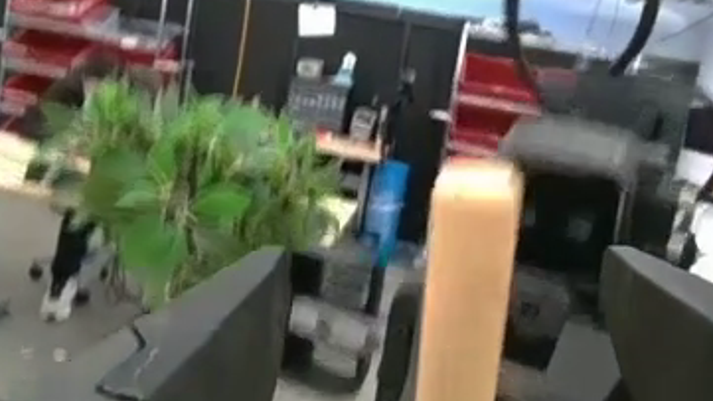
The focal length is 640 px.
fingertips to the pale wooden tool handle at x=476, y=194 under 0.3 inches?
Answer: no
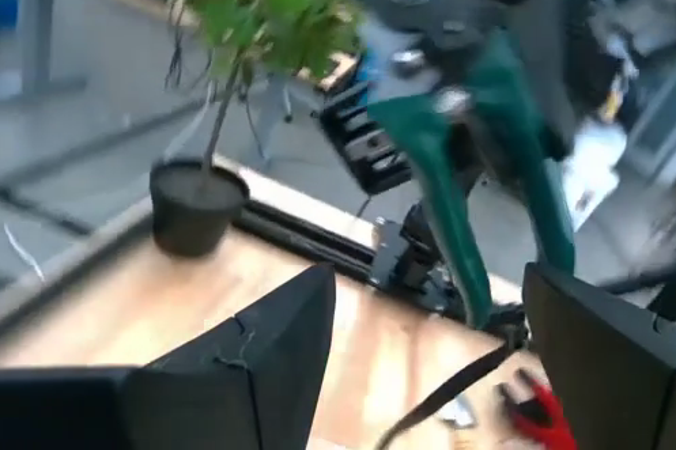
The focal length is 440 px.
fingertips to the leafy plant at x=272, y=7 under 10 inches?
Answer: no
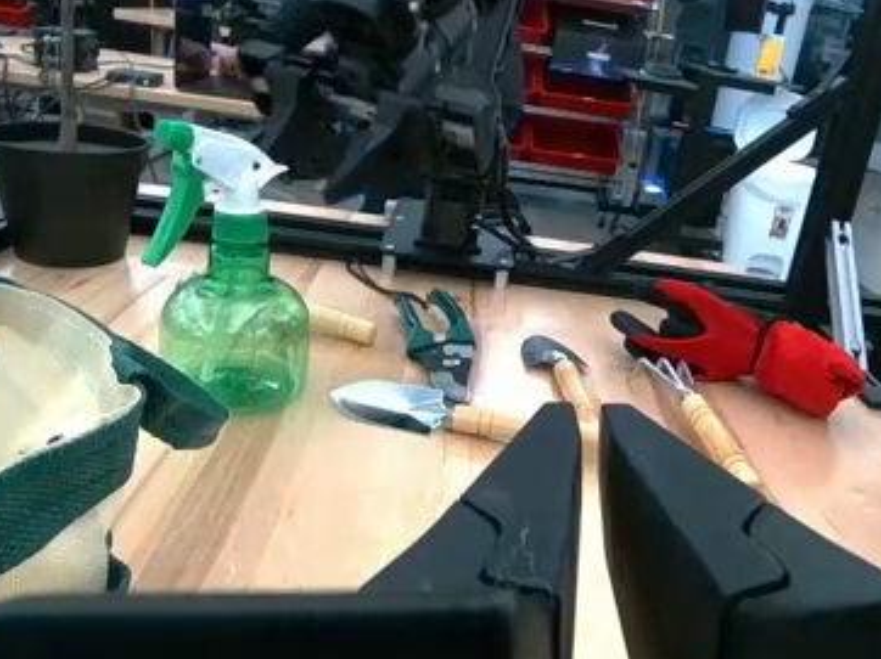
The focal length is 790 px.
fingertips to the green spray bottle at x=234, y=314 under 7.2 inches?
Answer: no
